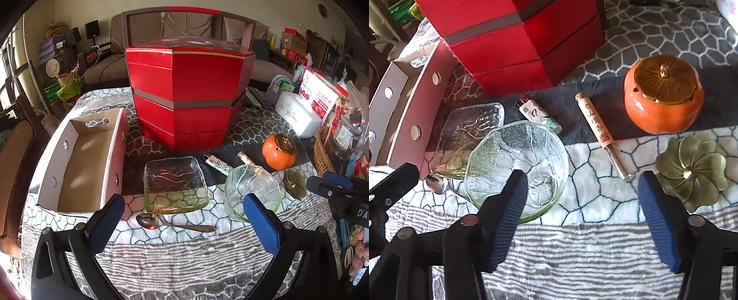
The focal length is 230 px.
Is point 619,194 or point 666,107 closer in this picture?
point 666,107

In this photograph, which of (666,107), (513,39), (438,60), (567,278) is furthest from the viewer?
(438,60)

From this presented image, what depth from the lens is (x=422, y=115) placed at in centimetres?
34.6

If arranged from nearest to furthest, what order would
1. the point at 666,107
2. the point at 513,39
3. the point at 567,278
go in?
the point at 666,107 < the point at 567,278 < the point at 513,39

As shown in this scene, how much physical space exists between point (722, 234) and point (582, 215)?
0.583 ft

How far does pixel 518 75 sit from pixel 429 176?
0.199 m

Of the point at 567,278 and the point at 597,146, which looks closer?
the point at 567,278

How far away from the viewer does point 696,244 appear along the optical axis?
0.211ft

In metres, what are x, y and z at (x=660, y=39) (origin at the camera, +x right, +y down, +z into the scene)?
(0.161, -0.166, 0.296)

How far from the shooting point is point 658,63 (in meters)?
0.211

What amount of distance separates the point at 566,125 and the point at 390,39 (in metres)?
1.487

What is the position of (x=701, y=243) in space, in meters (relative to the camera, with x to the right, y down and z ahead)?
(0.049, 0.034, 0.064)

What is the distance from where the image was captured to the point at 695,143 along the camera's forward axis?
0.222 m

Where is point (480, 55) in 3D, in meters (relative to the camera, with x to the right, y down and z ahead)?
(-0.094, -0.116, 0.266)

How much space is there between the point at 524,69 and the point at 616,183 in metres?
0.181

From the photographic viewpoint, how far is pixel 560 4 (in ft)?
0.756

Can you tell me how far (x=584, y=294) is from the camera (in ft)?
0.669

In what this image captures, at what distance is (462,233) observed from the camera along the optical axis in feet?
0.258

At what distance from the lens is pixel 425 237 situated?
0.261ft

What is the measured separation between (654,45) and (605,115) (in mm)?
141

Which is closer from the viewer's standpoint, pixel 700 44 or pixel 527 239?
pixel 527 239

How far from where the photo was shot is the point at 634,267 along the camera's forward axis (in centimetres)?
20.0

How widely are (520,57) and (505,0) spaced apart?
0.084m
